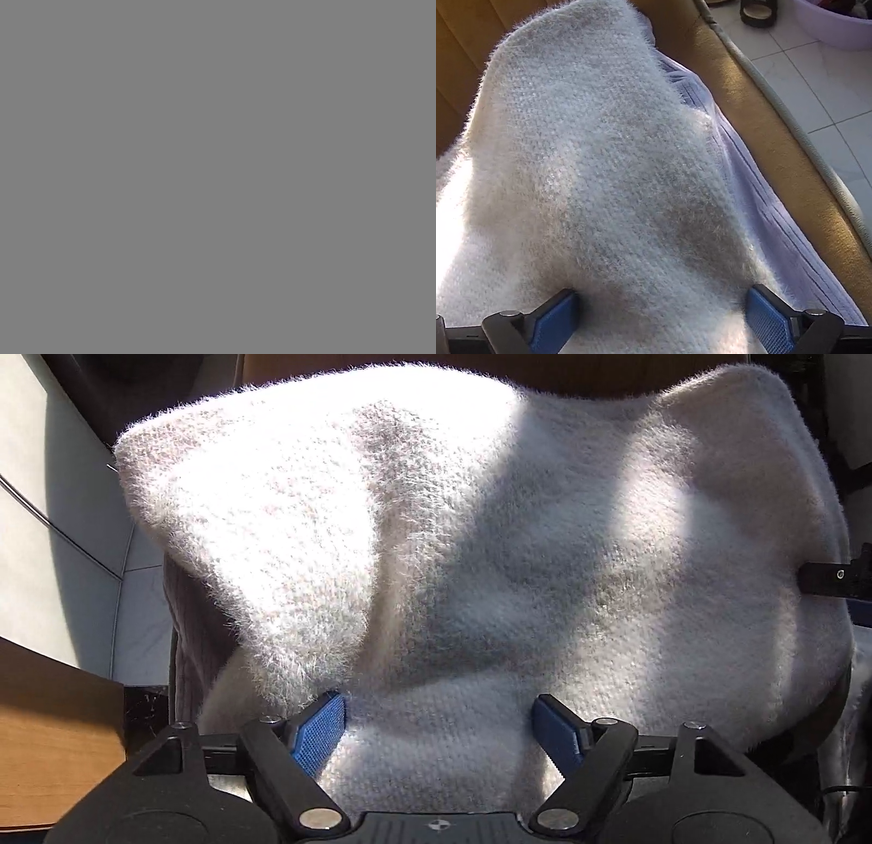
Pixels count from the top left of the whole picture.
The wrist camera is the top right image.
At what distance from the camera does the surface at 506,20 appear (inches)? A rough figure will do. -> About 11 inches.
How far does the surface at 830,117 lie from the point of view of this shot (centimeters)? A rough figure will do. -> About 91 centimeters.
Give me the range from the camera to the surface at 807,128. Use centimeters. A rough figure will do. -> About 91 centimeters.
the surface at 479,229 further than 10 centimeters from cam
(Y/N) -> Y.
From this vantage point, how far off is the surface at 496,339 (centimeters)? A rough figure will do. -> About 8 centimeters.
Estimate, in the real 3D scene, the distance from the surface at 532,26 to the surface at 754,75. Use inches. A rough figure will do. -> About 6 inches.
